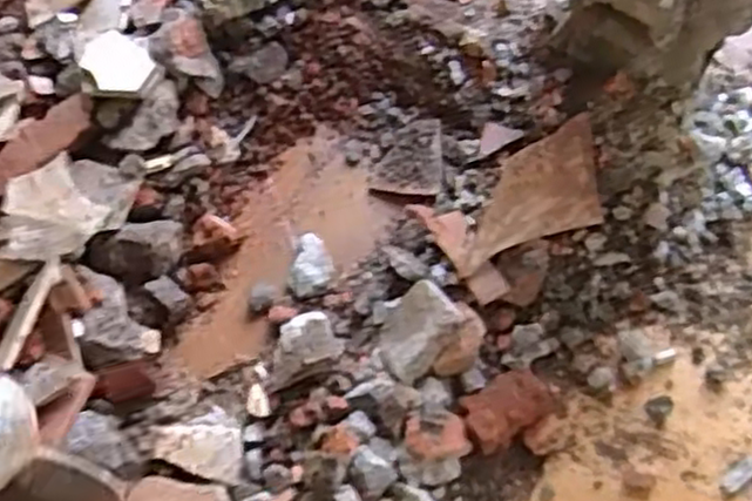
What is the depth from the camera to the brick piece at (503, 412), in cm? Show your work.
Edge pixels: (467, 434), (548, 384)
Actual size parallel to the image plane ~ 9.3 cm
Size in pixels = sqrt((548 - 467)**2 + (434 - 384)**2) = 95 px
Focal length ~ 860 px
Distance = focal length * actual size / size in pixels = 860 * 9.3 / 95 = 84.2 cm
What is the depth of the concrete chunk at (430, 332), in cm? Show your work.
Edge pixels: (462, 303), (405, 385)
Actual size parallel to the image plane ~ 9.9 cm
Size in pixels = sqrt((462 - 405)**2 + (385 - 303)**2) = 100 px
Distance = focal length * actual size / size in pixels = 860 * 9.9 / 100 = 85.1 cm
